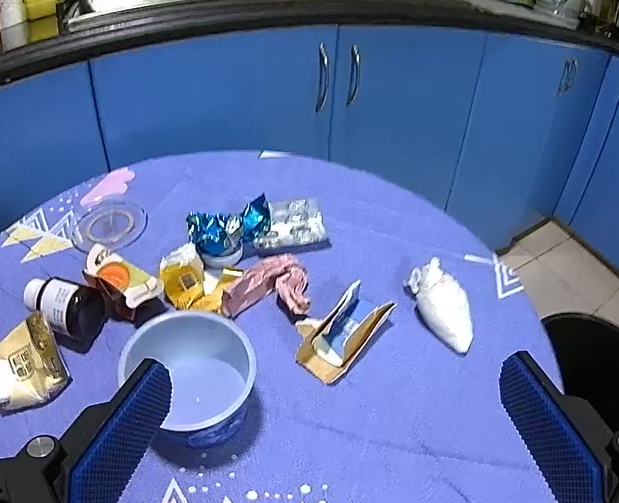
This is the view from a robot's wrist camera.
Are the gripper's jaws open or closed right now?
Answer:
The gripper is open, with its two jaws spread wide apart.
What is the distance between the camera and the torn carton at pixel (346, 333)? No need to be exact.
Answer:
It's 12in away.
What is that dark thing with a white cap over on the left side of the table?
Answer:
A small bottle with a label
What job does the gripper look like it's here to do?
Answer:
Probably clearing rubbish off the table
How far back from the lens is the spot at pixel (561, 178)? No need to be exact.
Answer:
Its depth is about 50in.
